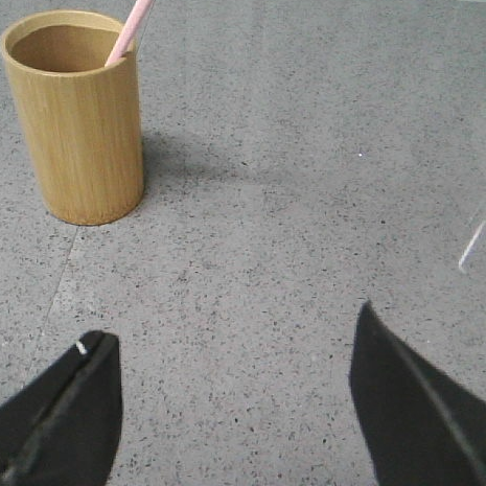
The left/right displacement of the pale pink chopstick at column 144, row 2 relative to the tool tip is 4.8 cm to the left.
Taken left-right from the claw, the bamboo-coloured cylinder at column 76, row 105 is located 9.3 cm to the left.
Aiming the end effector at the bamboo-coloured cylinder at column 76, row 105 requires, in the camera image, a move up.
Moving straight along its axis, the tool tip reaches the level of the pale pink chopstick at column 144, row 2 after 21.1 cm.
The up/down offset of the pale pink chopstick at column 144, row 2 from the tool axis, in the gripper's frame, is 8.4 cm up.
